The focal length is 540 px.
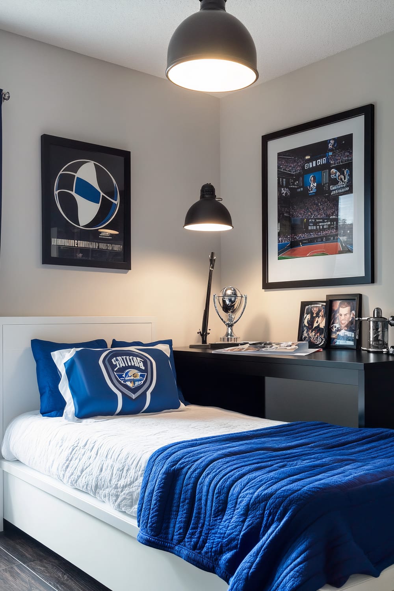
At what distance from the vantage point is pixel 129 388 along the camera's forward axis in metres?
2.51

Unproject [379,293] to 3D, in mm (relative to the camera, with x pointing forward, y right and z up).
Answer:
(2902, 973, 9)

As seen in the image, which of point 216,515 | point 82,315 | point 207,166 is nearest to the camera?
point 216,515

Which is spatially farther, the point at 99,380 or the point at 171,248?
the point at 171,248

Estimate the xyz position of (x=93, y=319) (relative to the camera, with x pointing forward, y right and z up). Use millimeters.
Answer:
(3008, -573, -134)

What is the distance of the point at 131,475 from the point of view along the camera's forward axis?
178 centimetres

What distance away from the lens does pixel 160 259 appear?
352cm

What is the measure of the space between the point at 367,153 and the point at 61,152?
168 cm

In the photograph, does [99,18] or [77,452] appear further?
[99,18]

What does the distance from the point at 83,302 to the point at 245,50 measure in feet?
5.97

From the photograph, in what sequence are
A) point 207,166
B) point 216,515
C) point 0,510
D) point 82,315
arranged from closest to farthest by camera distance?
point 216,515, point 0,510, point 82,315, point 207,166

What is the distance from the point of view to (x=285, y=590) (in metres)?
1.17

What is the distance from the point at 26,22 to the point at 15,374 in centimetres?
179

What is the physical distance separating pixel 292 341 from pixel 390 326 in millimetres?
651

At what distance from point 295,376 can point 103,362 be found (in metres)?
0.89

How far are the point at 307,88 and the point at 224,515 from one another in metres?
2.70

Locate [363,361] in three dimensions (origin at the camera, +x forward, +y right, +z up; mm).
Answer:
(2189, 671, -267)

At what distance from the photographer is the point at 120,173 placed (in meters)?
3.29

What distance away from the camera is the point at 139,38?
2982 millimetres

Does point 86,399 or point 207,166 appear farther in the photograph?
point 207,166

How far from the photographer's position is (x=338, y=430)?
199 cm

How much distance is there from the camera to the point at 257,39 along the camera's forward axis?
9.77 ft

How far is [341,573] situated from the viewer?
1.22 meters
